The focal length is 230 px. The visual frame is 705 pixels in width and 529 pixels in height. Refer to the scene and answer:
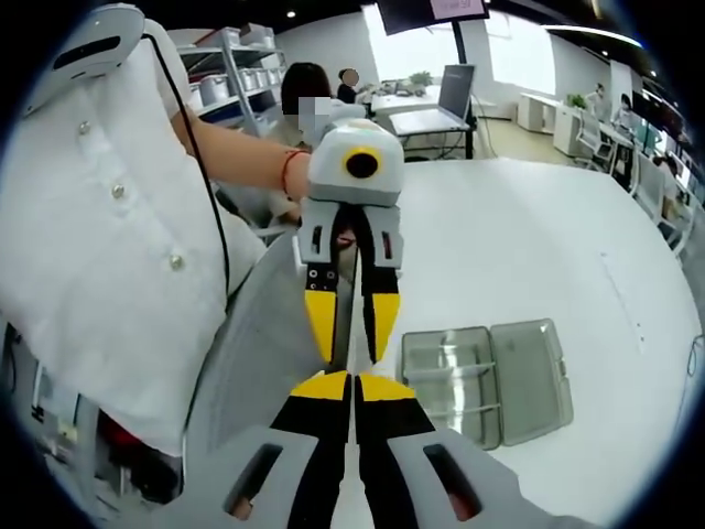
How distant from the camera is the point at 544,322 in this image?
0.246 meters

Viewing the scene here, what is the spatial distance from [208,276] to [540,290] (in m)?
0.487

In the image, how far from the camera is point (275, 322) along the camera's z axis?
0.285 metres

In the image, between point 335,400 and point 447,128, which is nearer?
point 335,400

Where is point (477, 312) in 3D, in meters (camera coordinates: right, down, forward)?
(0.194, 0.068, 0.322)

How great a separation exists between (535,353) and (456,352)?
0.120 metres

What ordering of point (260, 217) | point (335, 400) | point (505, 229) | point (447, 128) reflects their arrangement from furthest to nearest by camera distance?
point (260, 217), point (447, 128), point (505, 229), point (335, 400)

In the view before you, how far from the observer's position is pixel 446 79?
679 mm

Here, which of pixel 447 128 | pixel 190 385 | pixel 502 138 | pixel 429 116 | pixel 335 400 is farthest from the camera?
pixel 502 138

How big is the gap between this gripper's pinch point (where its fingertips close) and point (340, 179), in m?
0.135

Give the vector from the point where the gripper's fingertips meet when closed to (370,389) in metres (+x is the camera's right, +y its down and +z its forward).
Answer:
(0.004, -0.009, -0.034)

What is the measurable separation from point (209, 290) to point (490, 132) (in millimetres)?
4233

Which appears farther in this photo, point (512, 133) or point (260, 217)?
point (512, 133)

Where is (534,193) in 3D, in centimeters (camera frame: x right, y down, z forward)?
(51.4, -21.4, 48.6)

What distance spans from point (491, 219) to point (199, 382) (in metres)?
0.590

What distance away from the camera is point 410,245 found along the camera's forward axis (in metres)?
0.453

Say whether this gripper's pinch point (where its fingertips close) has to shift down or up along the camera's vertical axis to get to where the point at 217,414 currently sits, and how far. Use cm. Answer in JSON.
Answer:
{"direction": "down", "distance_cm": 9.0}

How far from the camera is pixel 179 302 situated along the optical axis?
167 millimetres

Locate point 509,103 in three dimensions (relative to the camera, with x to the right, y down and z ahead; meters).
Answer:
(3.087, -3.282, 2.920)

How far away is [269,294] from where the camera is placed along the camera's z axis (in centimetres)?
28.6

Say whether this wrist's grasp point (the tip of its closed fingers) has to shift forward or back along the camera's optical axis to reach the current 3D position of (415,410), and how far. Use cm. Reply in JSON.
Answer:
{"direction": "back", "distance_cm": 5.5}

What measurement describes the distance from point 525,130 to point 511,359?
488.4cm

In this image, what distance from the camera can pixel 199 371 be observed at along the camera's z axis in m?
0.186

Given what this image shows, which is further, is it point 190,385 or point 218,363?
point 218,363

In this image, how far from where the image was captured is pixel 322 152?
149mm

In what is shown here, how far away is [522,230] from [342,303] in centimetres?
41.8

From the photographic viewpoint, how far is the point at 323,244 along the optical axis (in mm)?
170
